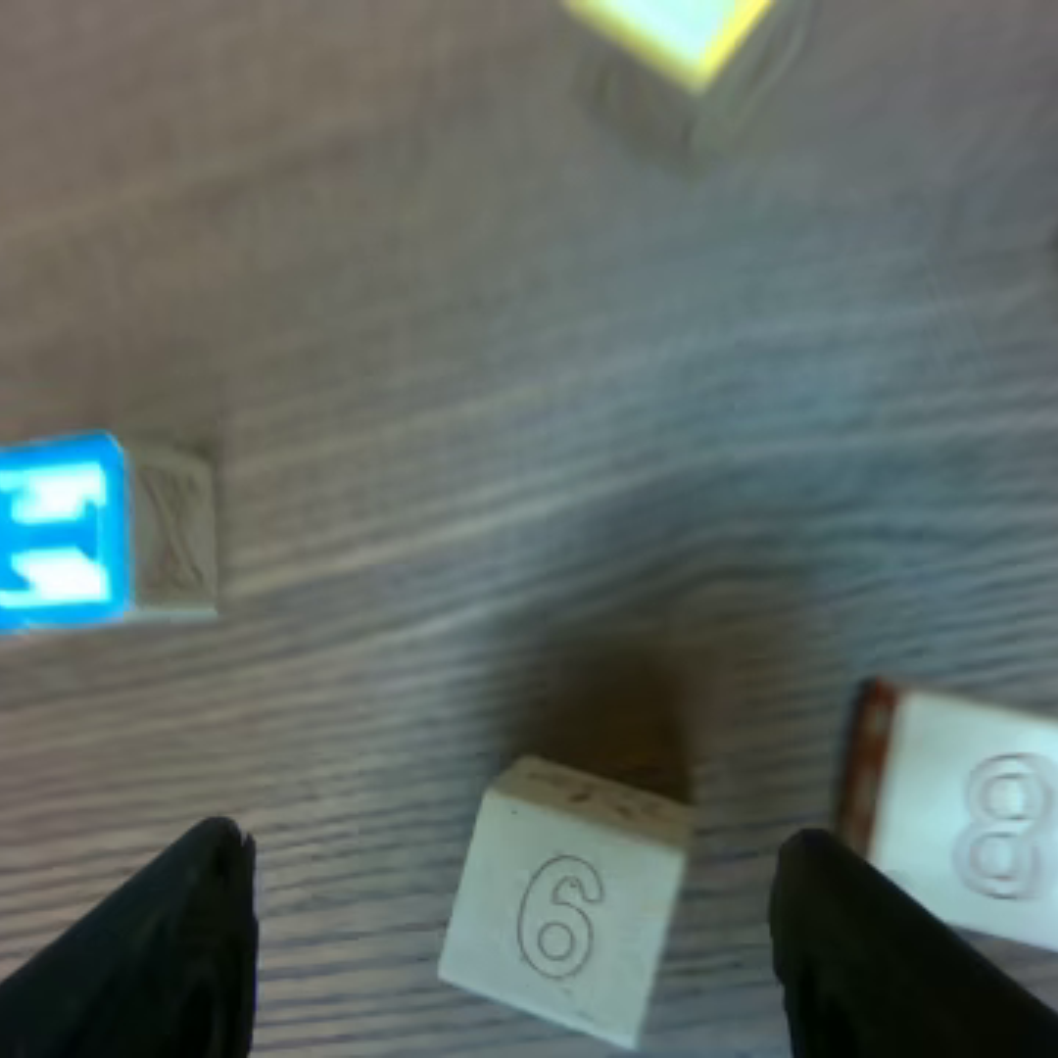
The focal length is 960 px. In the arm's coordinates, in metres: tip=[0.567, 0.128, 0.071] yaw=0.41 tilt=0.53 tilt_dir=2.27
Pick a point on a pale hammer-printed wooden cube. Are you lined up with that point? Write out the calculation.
Pale hammer-printed wooden cube: pixel (583, 841)
Going straight down, the gripper lands at: (601, 770)
Offset right in the image ≈ -0.001 m
Offset up in the image ≈ -0.007 m
Image right, in the arm's axes = (cos(yaw), sin(yaw)) = (cos(0.41), sin(0.41)) = (0.917, 0.399)
Image up, in the arm's axes = (-sin(yaw), cos(yaw)) = (-0.399, 0.917)
Move = offset right · image right + offset up · image up = -0.001 · (0.917, 0.399) + (-0.007) · (-0.399, 0.917) = (0.002, -0.007) m
New position = tip + move = (0.567, 0.128) + (0.002, -0.007) = (0.569, 0.121) m
Distance to move = √(0.002² + (-0.007)²) = 0.007 m
Lined up (within 0.02 m)? 0.007 < 0.02, so yes
